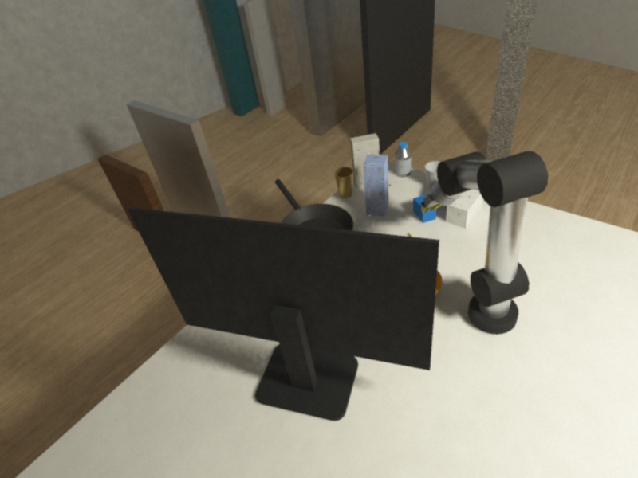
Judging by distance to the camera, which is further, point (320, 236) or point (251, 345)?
point (251, 345)

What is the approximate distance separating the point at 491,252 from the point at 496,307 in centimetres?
16.6

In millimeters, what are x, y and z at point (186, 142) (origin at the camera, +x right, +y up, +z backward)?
(-638, 465, -2172)

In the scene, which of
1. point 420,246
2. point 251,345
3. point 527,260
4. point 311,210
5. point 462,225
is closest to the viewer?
point 420,246

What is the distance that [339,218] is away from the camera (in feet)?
4.927

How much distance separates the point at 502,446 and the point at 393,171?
3.378 ft

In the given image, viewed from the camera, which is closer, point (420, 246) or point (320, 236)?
point (420, 246)

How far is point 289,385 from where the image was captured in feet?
3.507

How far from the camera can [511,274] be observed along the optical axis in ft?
3.331

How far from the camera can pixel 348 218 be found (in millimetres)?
1466

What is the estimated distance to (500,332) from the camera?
110.5 cm

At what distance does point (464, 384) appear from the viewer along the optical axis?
102.8 centimetres

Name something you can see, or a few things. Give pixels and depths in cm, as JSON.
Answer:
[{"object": "box", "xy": [376, 185], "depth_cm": 142.7}, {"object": "cup", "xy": [344, 181], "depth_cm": 154.6}]

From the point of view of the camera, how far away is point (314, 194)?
110.52 inches

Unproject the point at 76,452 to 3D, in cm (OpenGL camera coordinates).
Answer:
(-54.8, -48.4, -102.1)

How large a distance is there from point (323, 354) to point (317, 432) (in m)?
0.192

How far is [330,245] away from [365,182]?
72.2 cm

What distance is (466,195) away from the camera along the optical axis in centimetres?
141.9
